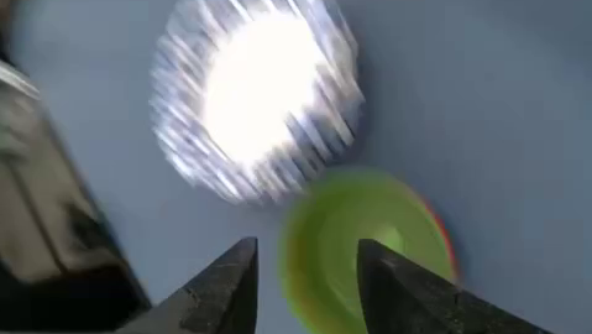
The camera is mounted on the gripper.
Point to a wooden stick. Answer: Wooden stick not visible.
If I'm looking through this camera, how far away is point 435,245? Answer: 258 mm.
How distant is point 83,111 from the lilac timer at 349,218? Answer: No lilac timer visible.
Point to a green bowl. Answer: 334,254
